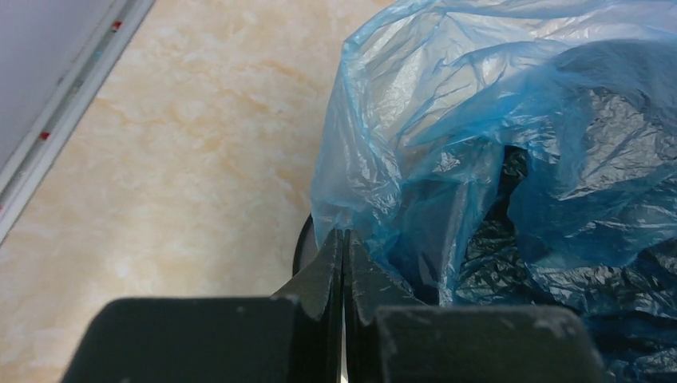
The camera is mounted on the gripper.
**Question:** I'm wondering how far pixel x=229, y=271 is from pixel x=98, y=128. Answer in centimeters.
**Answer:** 18.1

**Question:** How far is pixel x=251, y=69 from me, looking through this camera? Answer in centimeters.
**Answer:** 36.4

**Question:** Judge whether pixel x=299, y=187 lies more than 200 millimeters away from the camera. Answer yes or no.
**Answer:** Yes

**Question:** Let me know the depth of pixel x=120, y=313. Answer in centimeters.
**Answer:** 3.3

